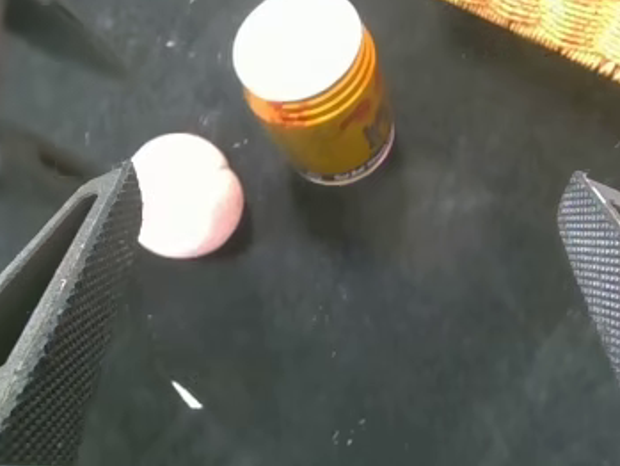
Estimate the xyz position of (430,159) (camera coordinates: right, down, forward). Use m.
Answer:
(0.067, -0.041, 0.318)

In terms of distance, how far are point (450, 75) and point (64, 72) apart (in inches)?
10.77

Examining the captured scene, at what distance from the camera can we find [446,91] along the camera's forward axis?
32.7 centimetres

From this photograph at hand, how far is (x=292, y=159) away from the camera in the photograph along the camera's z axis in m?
0.311

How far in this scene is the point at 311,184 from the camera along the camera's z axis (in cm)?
33.3

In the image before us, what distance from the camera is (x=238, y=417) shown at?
0.995 feet

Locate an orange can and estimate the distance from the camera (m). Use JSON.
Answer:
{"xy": [311, 84], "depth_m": 0.247}

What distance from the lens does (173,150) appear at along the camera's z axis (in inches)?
12.91

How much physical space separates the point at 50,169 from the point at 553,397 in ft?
0.792

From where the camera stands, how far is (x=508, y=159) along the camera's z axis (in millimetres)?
305

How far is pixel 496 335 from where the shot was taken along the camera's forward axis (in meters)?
0.280

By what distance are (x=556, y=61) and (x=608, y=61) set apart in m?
0.027

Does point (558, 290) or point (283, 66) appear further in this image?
point (558, 290)

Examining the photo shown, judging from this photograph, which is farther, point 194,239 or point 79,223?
point 194,239

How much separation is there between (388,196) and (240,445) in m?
0.152

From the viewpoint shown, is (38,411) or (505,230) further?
(505,230)

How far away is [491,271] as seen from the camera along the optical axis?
0.290 m

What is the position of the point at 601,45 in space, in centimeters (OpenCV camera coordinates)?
(14.8, -9.6, 29.0)
